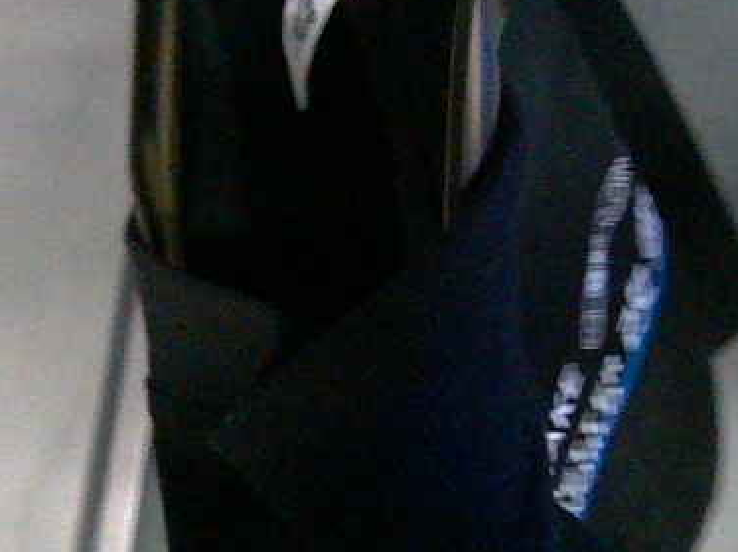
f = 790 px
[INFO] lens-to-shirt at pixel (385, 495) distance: 6.4 centimeters.
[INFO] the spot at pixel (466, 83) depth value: 8.5 centimeters.
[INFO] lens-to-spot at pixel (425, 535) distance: 6.4 centimeters.
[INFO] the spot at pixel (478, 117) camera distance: 8.4 centimeters.
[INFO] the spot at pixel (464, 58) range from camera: 8.6 centimeters.
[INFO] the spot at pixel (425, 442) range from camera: 6.4 centimeters.
